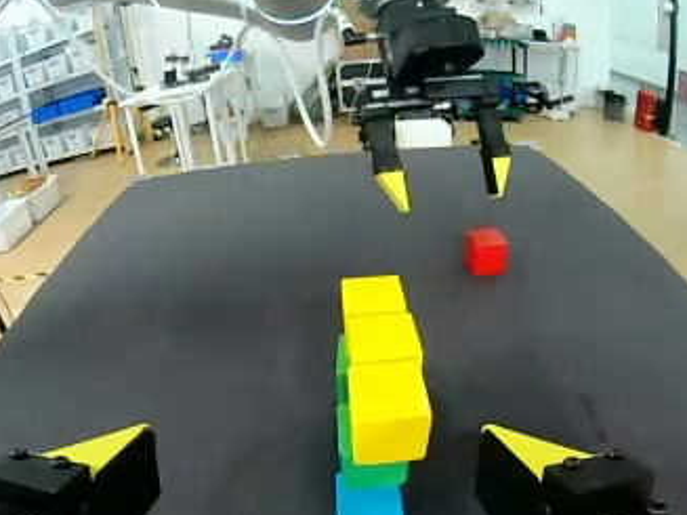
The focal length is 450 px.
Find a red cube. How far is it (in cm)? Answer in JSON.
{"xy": [484, 244], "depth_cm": 36.8}
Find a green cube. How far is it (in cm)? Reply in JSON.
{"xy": [364, 476], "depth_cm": 18.6}
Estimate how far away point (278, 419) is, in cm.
26.7
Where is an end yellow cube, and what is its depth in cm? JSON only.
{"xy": [377, 293], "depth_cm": 22.1}
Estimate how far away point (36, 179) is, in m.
2.84
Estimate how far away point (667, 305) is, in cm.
31.1
